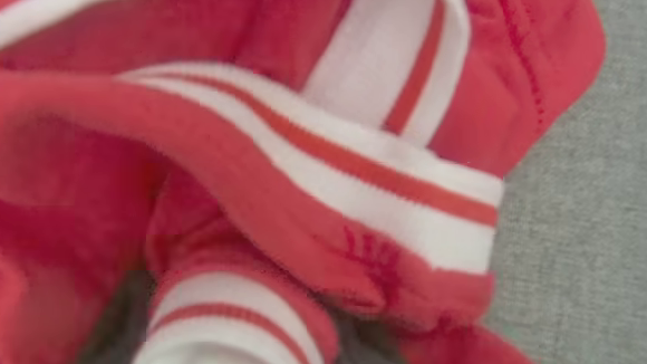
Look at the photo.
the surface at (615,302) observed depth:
4.9 in
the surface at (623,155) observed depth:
5.2 in
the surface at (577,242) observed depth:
5.0 in
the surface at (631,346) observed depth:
4.8 in
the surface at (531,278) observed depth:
4.9 in
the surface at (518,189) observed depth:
5.0 in
